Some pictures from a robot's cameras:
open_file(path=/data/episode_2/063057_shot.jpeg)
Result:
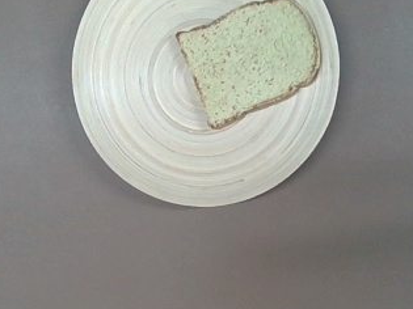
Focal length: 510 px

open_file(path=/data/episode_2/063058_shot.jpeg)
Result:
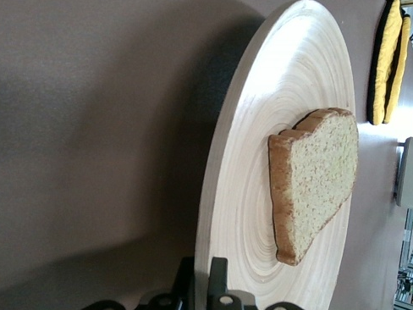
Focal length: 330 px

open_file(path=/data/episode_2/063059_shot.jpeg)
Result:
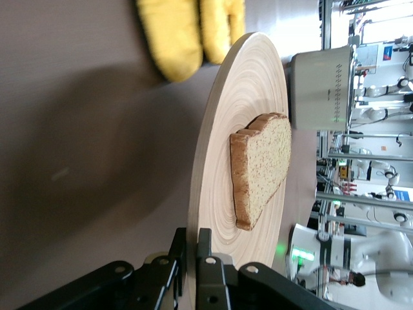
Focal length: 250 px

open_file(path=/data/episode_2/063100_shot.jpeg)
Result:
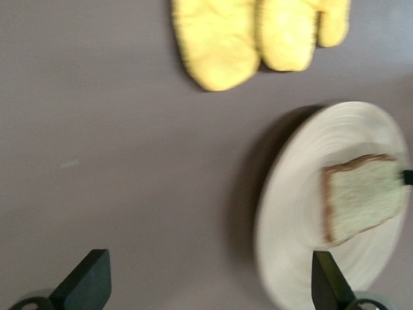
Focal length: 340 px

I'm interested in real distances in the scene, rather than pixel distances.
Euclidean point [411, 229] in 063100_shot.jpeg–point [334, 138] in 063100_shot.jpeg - 323 millimeters
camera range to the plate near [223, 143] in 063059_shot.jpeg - 224 millimeters
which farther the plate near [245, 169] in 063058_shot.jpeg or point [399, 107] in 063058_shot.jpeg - point [399, 107] in 063058_shot.jpeg
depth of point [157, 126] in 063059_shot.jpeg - 283 millimeters
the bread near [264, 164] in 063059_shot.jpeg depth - 276 millimeters
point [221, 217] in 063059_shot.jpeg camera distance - 232 millimeters
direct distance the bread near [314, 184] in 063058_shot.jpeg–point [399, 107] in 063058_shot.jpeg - 831 millimeters
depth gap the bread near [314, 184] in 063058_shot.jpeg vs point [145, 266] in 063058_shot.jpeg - 100 millimeters
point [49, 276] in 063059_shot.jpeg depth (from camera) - 188 millimeters
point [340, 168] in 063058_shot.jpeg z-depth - 323 millimeters
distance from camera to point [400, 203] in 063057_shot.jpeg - 634 millimeters
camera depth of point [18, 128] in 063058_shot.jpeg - 124 millimeters
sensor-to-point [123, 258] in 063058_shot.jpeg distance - 170 millimeters
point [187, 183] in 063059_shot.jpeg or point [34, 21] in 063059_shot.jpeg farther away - point [187, 183] in 063059_shot.jpeg
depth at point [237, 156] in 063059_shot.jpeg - 242 millimeters
